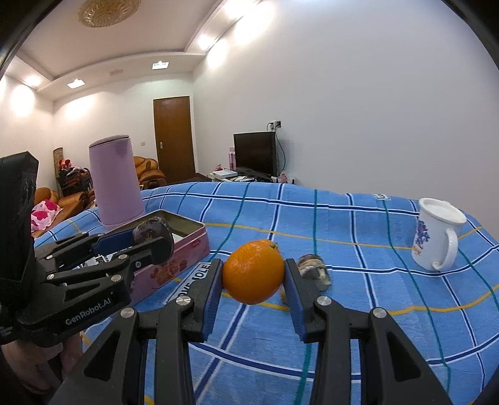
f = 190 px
### If this photo were cut into a left photo and a right photo, which one, left or right, would the tall lilac container at [118, 197] mostly fit into?
(A) right
(B) left
B

### Which vertical rule-of-thirds line is the tall lilac container at [118, 197] nearer to: left or right?
(A) left
(B) right
A

